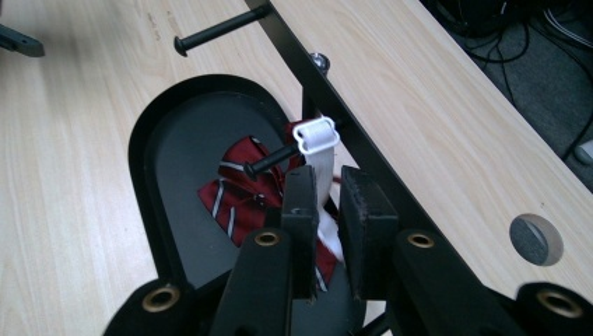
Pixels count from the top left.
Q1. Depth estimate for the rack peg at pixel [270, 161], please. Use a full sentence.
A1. The distance from the camera to the rack peg at pixel [270, 161] is 9.6 cm.

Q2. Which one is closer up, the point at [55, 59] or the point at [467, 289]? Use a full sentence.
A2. In this photo, of the point at [55, 59] and the point at [467, 289], the one closer to the camera is the point at [467, 289].

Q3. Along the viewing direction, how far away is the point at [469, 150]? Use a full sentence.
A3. The point at [469, 150] has a depth from the camera of 32.2 cm.

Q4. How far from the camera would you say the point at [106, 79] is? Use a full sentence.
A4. From where the picture was taken, the point at [106, 79] is about 35.0 cm away.

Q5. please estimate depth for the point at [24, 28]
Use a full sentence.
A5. The camera's distance to the point at [24, 28] comes out to 37.9 cm.

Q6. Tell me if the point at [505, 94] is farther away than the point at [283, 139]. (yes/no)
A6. Yes

